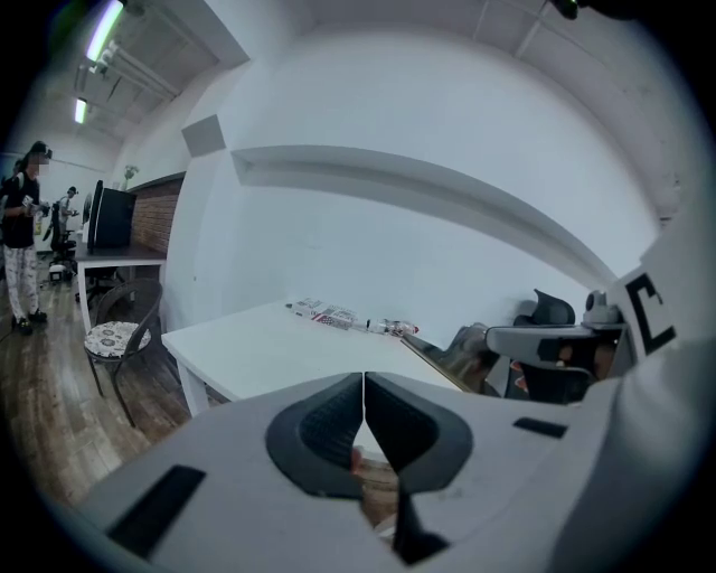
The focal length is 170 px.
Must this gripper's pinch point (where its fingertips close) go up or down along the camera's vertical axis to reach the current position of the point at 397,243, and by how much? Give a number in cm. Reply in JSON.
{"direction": "up", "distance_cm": 25.2}

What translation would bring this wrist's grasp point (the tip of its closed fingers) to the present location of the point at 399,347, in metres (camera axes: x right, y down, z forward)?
(0.147, 0.179, 0.501)

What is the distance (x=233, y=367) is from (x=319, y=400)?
0.342 m

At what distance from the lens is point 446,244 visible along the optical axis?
0.721m

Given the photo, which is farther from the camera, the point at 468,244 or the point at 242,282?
the point at 242,282

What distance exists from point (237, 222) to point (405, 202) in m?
0.967

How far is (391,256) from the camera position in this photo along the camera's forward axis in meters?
0.763

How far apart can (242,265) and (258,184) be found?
499 millimetres

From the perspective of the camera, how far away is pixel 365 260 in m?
0.781

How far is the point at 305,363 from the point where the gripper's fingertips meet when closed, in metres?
0.336

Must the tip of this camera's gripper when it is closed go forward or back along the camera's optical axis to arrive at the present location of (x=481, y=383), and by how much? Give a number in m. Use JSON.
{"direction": "forward", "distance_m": 0.047}

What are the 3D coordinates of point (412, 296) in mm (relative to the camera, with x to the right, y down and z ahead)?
(247, 45, 766)

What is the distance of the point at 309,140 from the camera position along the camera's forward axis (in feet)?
1.980

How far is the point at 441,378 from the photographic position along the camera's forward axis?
43.4cm

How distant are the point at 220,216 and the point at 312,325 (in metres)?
0.848

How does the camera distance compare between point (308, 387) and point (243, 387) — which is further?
point (243, 387)

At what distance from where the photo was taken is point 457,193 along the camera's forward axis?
0.687 meters

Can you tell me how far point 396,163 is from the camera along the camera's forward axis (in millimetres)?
626

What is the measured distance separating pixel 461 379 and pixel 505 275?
81.9 centimetres

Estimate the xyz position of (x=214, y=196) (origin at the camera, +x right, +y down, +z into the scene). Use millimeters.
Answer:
(-801, -499, 695)

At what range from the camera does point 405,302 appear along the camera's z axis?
0.774 metres

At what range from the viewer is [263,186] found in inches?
32.30

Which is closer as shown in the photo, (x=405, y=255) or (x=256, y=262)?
(x=405, y=255)

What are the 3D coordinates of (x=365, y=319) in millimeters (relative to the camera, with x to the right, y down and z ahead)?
(27, 149, 746)

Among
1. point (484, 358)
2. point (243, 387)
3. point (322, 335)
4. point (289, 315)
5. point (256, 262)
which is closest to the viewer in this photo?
point (484, 358)

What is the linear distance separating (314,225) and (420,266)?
54.7 centimetres

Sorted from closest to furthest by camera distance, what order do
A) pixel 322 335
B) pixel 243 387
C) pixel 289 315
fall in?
pixel 243 387 < pixel 322 335 < pixel 289 315
